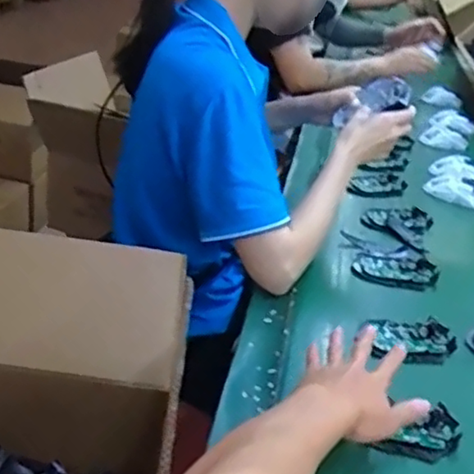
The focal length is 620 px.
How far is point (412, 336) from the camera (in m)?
0.741
